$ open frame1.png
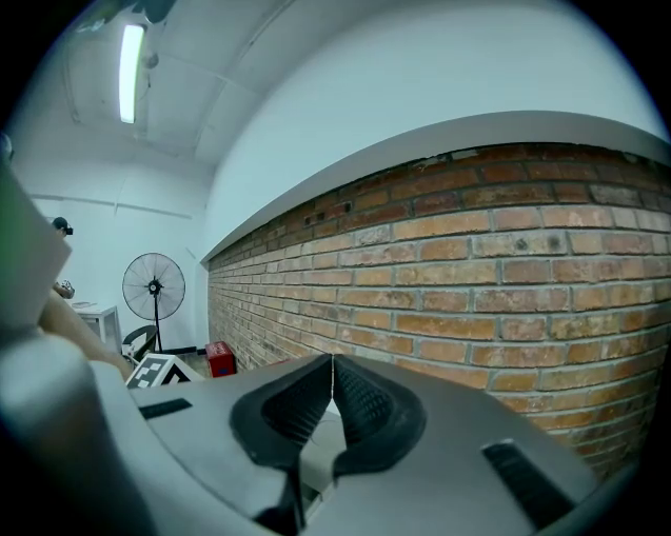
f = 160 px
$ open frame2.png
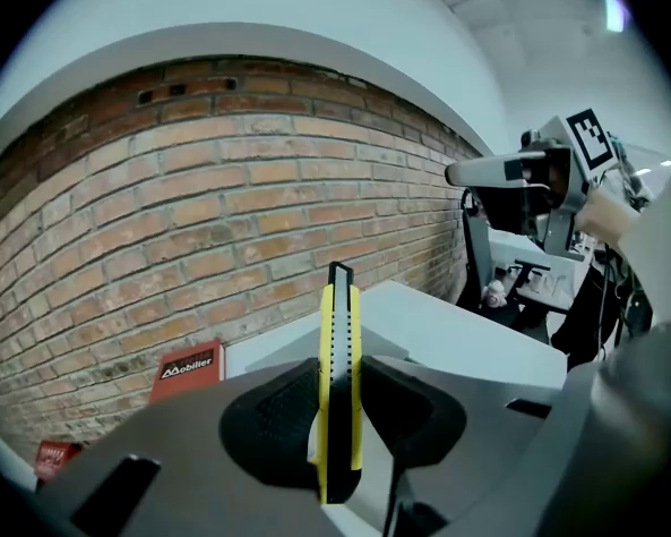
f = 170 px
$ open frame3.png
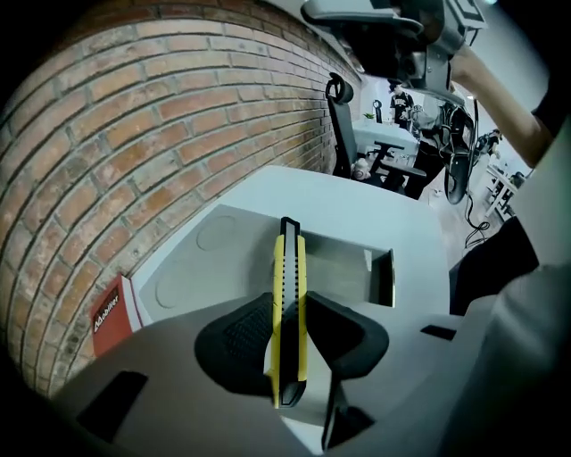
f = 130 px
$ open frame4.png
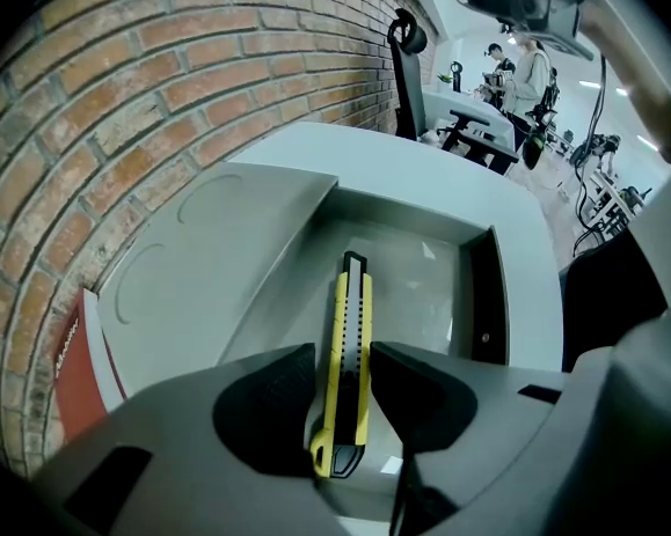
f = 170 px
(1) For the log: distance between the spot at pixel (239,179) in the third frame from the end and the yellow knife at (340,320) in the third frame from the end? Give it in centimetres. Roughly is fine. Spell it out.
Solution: Thirty-six centimetres.
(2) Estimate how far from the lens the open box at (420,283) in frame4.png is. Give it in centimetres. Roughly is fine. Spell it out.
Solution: Fifteen centimetres.
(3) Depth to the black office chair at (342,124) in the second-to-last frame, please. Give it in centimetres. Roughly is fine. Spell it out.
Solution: Fifty-eight centimetres.
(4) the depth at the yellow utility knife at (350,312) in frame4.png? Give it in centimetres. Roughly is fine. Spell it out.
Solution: Eleven centimetres.
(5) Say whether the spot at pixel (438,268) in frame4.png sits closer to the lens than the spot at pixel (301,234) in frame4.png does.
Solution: No.
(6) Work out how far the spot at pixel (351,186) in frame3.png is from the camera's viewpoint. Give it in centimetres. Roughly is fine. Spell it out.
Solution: Thirty-five centimetres.
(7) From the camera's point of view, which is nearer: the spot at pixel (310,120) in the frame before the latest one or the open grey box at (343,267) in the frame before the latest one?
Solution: The open grey box at (343,267) in the frame before the latest one.
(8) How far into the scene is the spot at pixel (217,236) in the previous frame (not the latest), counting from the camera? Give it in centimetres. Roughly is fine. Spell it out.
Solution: Twenty-one centimetres.
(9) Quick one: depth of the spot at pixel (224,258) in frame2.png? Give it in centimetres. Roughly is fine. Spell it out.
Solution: Thirty-three centimetres.
